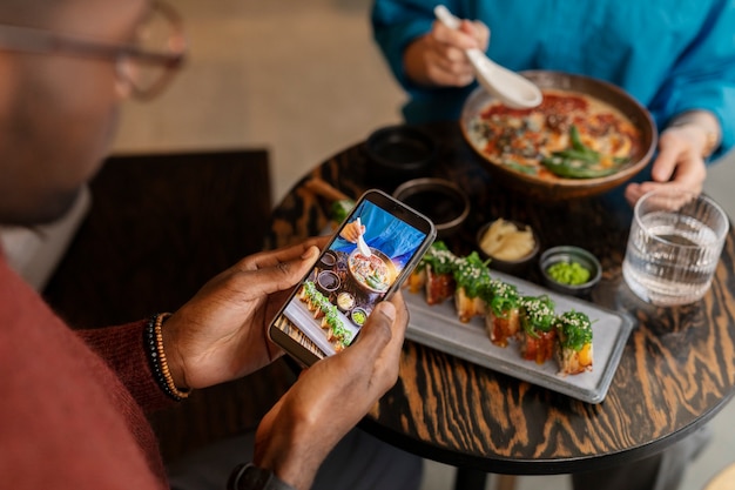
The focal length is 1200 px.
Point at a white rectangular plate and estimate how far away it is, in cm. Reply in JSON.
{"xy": [510, 357], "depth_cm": 97.9}
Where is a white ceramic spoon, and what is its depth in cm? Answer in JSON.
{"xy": [496, 73], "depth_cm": 118.1}
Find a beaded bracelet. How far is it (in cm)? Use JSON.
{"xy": [161, 357], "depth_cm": 95.6}
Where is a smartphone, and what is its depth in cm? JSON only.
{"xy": [351, 276], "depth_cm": 93.4}
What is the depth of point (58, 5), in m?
0.658
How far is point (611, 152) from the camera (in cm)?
115.1
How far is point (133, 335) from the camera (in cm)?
96.9
